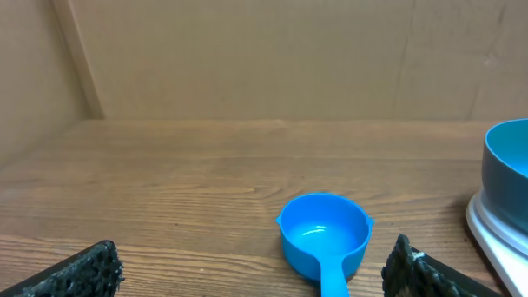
Along the gripper's pointing direction, the blue scoop at (325, 225) lies ahead of the fingertips by 178mm.
Along the gripper's pointing direction, the white scale at (506, 244) lies ahead of the fingertips by 132mm.
Along the gripper's pointing direction, the bright blue bowl at (509, 153) lies ahead of the fingertips by 215mm.
